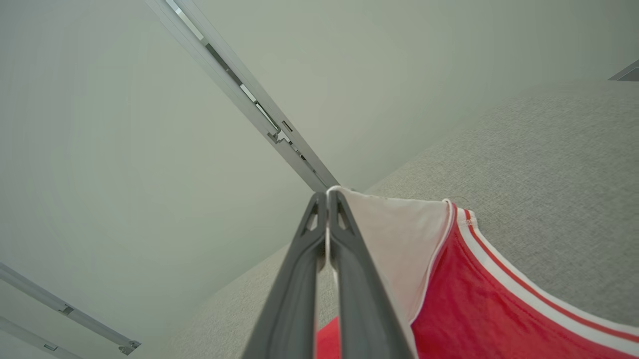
The surface at (193, 231) is how far from the camera, in millimetres? No need to be exact. 710 mm
Depth reading at the surface at (51, 135), in millimetres? No need to be exact. 577 mm
What's the as-the-crow-flies distance from the surface at (593, 208) to the surface at (51, 135), in millimetres? No need to be exact. 960 mm
Please report the distance between the lens and the surface at (557, 97). (in millimetres) No need to be exact. 281 mm
